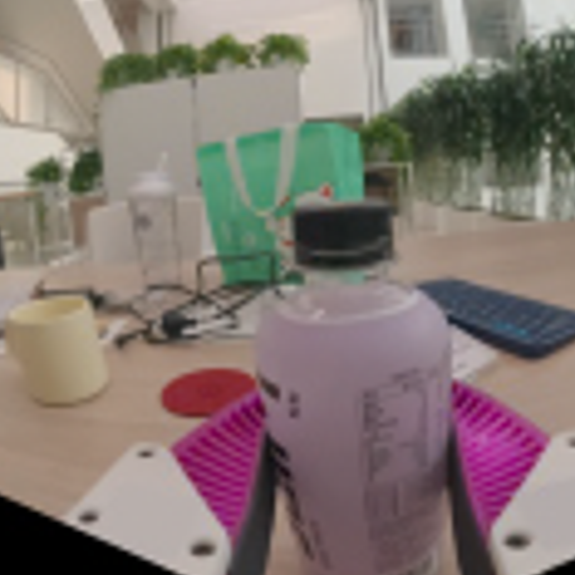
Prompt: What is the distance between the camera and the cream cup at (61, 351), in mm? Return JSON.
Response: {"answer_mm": 349}

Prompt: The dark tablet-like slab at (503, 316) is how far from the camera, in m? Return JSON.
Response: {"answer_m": 0.430}

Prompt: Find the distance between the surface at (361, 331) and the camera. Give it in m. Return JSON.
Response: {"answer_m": 0.099}

